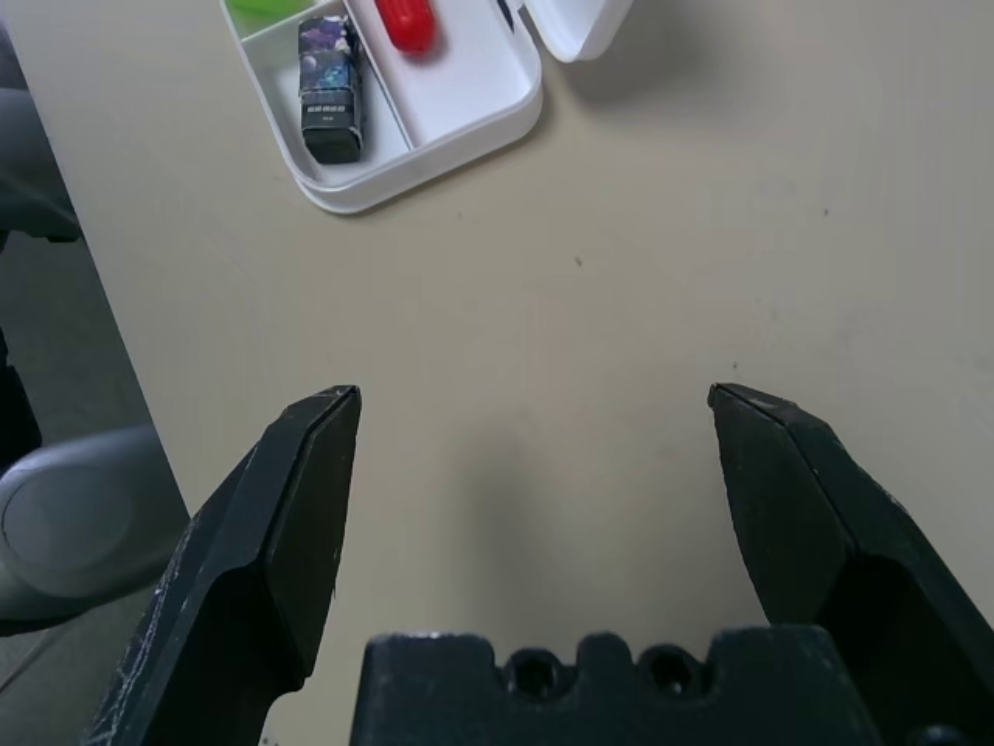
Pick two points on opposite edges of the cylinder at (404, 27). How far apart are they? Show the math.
Actual span ≈ 1.6 cm
Edges: (385, 27), (435, 27)
Span in pixels = 435 − 385 = 50 px
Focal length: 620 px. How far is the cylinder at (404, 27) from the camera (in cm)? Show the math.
Depth = focal length × actual span ÷ span in pixels = 620 × 1.6 ÷ 50 = 19.8 cm
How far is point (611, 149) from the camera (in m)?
0.20
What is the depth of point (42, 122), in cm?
21.1
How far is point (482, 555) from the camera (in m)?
0.18
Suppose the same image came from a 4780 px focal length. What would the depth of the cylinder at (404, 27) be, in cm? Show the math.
Depth = focal length × actual span ÷ span in pixels = 4780 × 1.6 ÷ 50 = 153.0 cm
